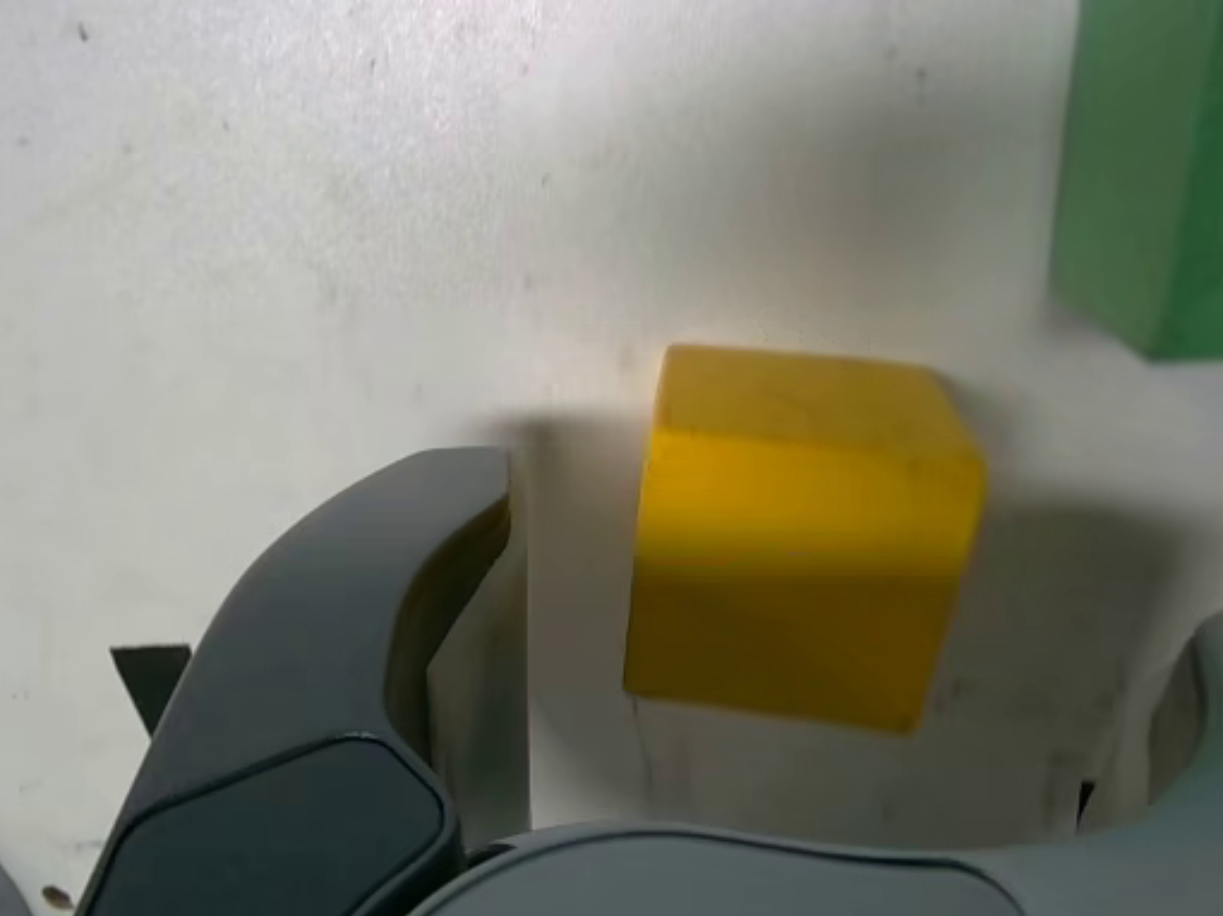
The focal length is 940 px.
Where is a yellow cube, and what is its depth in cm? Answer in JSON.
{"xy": [811, 504], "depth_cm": 11.4}
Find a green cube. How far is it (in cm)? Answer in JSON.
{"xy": [1161, 197], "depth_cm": 9.6}
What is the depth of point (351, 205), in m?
0.147
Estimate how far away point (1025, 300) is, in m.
0.134
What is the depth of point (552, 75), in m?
0.132
